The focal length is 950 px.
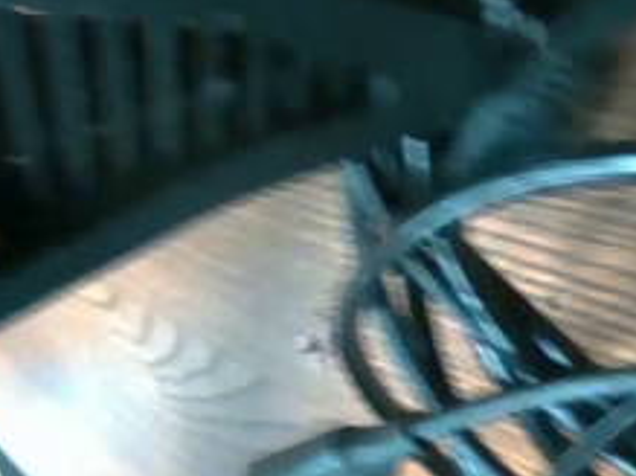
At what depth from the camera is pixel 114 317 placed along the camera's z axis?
0.439 m

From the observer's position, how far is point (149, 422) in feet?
1.486

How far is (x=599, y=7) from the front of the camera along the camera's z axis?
114mm

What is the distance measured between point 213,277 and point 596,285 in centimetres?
17.7

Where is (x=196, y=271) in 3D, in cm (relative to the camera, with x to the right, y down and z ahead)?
(-4.2, 1.3, 34.2)

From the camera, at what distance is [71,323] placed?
50.6cm

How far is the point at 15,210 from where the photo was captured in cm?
10.3

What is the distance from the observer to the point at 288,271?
0.284 meters

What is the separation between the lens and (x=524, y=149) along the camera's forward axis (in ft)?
0.438

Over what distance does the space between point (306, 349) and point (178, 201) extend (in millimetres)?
183

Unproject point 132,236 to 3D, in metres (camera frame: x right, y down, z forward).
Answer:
(-0.021, 0.000, 0.111)

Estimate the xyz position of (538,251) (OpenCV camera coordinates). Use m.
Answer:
(0.045, 0.003, 0.190)

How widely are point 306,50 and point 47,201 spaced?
3.1cm

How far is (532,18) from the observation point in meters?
0.117

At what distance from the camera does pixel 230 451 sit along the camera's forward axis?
37.6 cm
